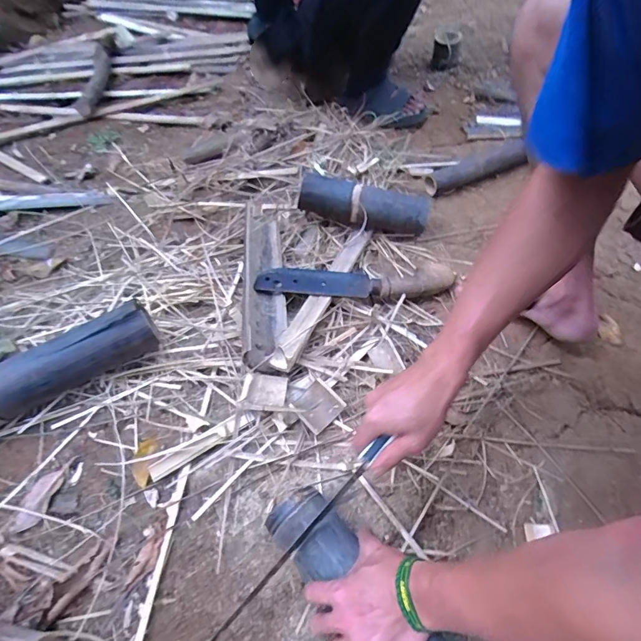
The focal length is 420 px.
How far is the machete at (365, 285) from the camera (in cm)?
79.1
